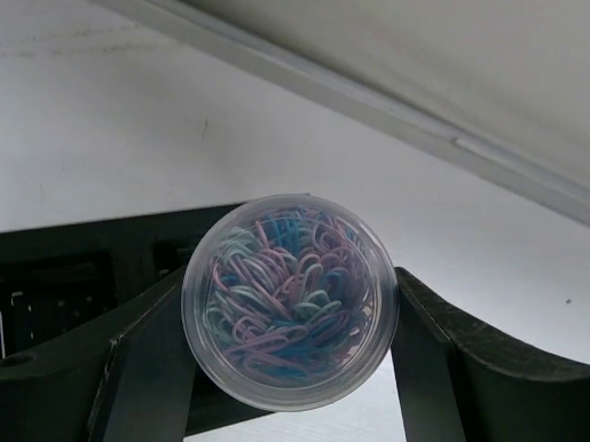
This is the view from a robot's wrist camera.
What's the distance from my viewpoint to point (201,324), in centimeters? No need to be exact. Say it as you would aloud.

thirteen centimetres

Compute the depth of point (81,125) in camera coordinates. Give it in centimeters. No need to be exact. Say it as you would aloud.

thirty-six centimetres

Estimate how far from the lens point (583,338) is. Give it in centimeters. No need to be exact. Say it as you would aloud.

forty-two centimetres

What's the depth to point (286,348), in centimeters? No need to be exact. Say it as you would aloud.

thirteen centimetres

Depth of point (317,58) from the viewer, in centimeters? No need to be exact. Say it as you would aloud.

forty-three centimetres

